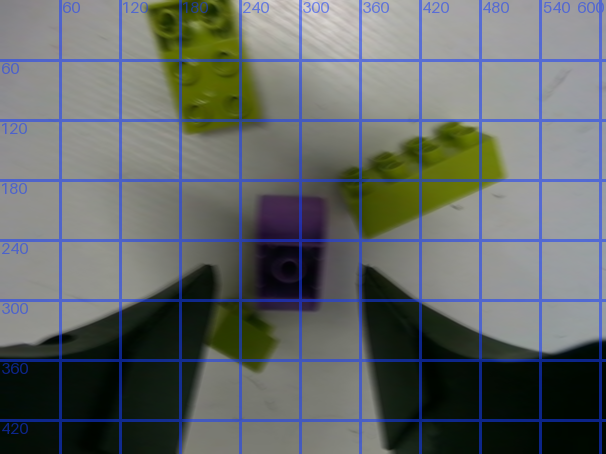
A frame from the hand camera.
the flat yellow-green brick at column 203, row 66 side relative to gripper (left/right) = left
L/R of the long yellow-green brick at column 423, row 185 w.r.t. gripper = right
